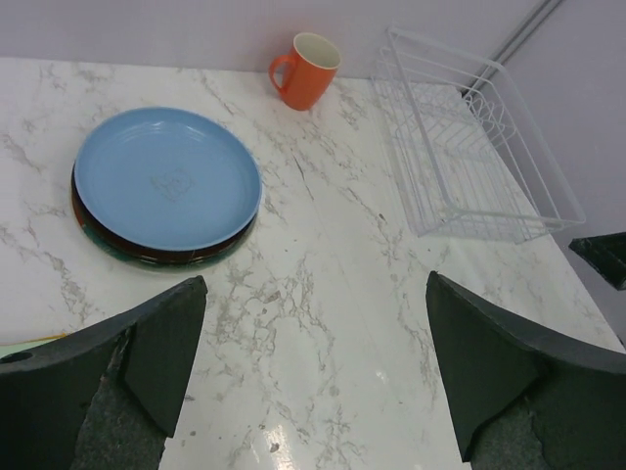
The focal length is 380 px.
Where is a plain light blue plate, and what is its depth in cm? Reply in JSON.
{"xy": [167, 176], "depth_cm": 46.1}
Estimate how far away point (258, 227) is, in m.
0.525
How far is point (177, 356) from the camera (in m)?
0.119
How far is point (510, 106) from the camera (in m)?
0.895
